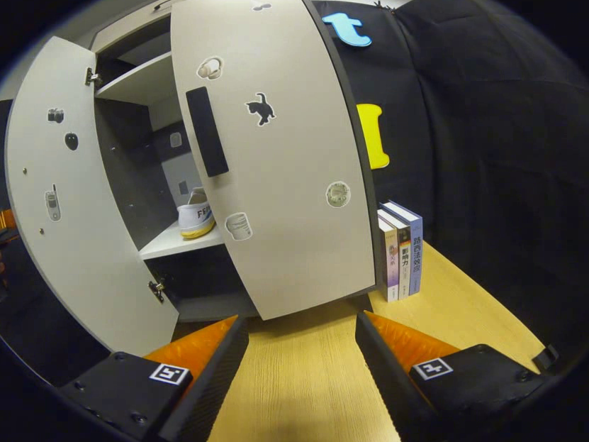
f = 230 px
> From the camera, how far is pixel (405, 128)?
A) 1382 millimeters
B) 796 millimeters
B
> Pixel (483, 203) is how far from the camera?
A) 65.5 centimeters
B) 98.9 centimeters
A
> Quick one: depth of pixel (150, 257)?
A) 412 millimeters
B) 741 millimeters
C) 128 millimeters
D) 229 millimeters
A
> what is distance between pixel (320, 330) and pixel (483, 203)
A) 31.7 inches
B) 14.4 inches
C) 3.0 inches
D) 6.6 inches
A
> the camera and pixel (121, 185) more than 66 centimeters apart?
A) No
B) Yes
A
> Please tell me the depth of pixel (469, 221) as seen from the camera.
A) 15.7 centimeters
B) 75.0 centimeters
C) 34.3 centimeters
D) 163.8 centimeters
B
